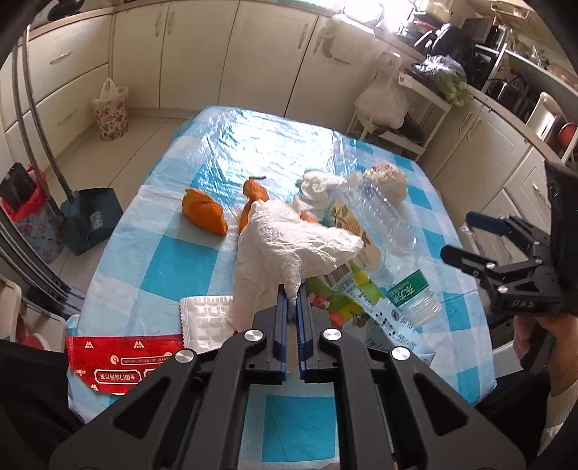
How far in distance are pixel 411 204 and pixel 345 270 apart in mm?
253

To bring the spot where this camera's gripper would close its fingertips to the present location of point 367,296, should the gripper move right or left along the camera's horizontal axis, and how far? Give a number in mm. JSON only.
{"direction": "right", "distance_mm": 62}

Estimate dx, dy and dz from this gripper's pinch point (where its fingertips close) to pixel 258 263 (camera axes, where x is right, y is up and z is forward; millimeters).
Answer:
(-18, 18, 4)

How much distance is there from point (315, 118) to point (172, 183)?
3.411 ft

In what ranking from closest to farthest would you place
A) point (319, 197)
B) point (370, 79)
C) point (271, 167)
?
point (319, 197)
point (271, 167)
point (370, 79)

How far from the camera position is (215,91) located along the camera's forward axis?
94.7cm

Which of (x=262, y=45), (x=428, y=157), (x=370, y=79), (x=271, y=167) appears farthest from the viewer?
(x=428, y=157)

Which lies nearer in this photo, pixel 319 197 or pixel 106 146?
pixel 319 197

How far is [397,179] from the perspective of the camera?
0.304 meters

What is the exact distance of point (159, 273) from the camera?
0.161m

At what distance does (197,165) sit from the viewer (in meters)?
0.251

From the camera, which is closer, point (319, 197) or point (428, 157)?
point (319, 197)

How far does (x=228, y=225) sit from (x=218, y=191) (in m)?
0.049

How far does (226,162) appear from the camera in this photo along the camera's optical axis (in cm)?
26.9

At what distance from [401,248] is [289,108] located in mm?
1082

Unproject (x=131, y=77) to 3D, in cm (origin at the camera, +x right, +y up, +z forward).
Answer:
(-88.1, 88.8, 77.9)

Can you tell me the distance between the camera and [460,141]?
0.721 metres

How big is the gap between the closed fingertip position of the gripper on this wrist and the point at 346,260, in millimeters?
43

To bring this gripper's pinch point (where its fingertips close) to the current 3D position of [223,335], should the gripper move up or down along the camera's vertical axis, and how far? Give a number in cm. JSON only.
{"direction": "down", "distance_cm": 3.9}

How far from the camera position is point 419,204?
1.144 feet

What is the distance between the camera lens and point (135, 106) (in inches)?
36.84

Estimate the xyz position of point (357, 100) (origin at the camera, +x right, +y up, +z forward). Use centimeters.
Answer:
(32.3, 61.8, 85.3)

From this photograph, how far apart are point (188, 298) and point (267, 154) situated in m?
0.228

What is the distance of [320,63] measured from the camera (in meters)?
0.813

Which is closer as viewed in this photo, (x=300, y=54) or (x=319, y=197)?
(x=319, y=197)

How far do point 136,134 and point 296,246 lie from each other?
1275mm

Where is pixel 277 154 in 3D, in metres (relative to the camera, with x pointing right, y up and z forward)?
(-0.014, 0.117, 0.311)
